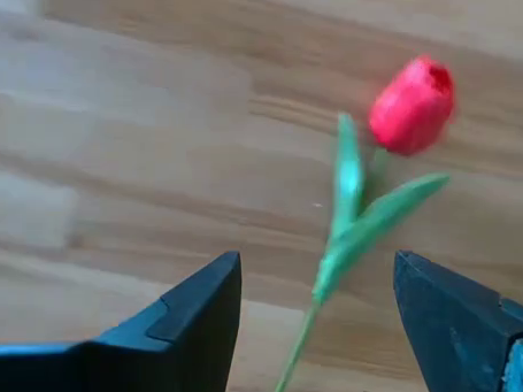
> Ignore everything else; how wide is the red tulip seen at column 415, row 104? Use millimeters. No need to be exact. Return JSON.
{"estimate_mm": 45}
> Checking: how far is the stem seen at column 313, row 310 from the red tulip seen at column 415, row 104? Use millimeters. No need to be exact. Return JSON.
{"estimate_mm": 129}
